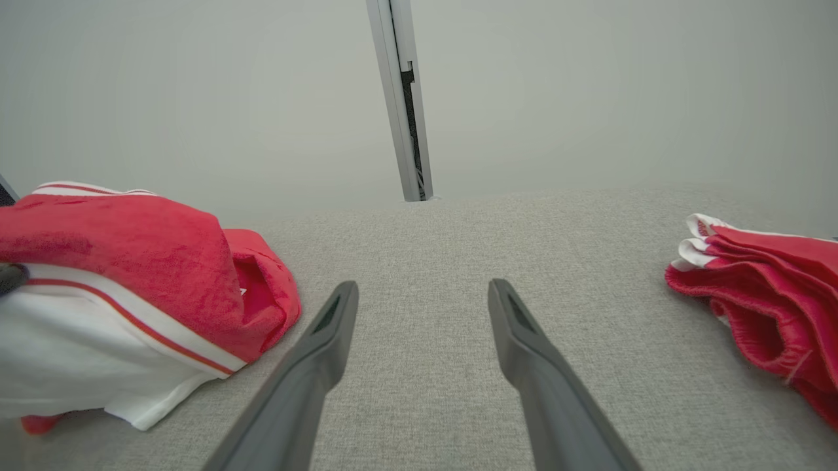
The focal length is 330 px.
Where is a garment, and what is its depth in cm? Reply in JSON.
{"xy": [155, 303], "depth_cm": 16.4}
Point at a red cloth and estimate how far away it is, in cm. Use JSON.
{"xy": [763, 273], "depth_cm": 14.8}
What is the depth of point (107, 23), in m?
0.540
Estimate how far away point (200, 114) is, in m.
0.620
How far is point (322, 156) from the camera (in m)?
0.651
